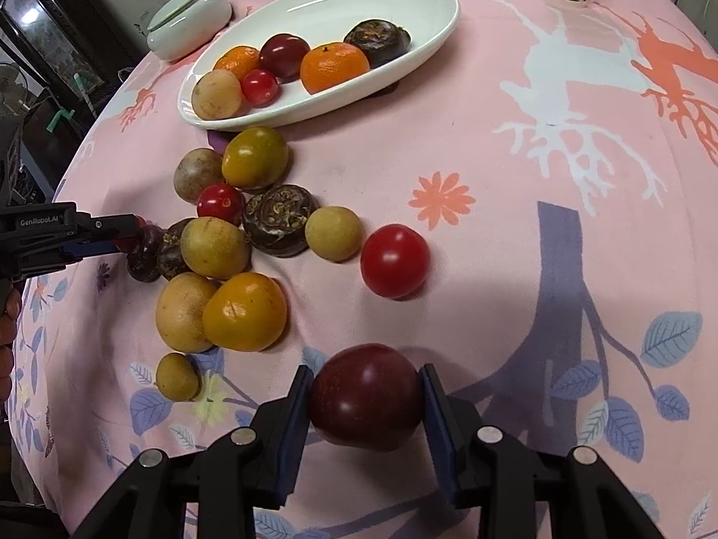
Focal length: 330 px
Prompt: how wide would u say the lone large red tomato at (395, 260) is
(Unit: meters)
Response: about 0.03 meters

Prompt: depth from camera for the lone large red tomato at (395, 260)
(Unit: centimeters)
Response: about 13 centimeters

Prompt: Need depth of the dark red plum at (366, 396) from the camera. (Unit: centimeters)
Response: about 10 centimeters

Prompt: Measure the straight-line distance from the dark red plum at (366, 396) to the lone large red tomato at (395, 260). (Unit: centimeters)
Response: about 6 centimeters

